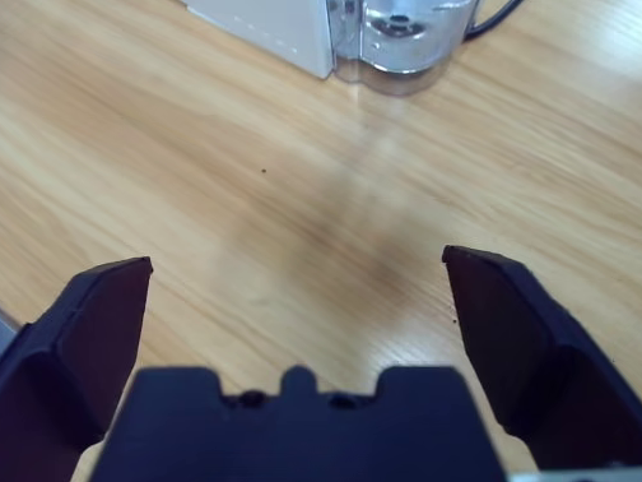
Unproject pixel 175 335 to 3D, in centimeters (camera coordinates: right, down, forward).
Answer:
(-10.2, 6.6, 25.3)

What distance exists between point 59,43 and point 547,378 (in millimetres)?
393

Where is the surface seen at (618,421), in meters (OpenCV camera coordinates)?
(0.049, 0.030, 0.062)

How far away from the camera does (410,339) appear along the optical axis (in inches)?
9.37

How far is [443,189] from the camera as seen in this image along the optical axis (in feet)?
0.833

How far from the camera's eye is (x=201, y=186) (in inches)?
10.68

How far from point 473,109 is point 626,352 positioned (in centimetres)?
17.4

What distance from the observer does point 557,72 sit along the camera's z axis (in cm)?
26.0

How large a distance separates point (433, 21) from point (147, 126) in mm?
204

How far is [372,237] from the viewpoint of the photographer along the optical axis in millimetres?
252

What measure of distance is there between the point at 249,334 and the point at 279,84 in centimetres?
17.7

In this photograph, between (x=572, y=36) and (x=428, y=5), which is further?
(x=572, y=36)

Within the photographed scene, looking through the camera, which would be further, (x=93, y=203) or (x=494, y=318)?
(x=93, y=203)

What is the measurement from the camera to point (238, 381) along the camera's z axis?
0.243m

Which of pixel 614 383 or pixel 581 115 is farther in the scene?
pixel 581 115

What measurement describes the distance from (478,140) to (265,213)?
0.146 metres

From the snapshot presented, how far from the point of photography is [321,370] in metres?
0.239

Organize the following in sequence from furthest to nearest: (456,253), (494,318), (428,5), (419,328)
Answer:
(419,328) > (428,5) > (456,253) > (494,318)

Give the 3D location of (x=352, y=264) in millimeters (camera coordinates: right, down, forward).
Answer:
(20, 16, 250)

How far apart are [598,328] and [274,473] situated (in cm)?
25.3

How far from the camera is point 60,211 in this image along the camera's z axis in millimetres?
279

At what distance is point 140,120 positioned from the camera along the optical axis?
286 millimetres

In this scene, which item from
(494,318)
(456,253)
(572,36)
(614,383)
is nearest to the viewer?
(614,383)
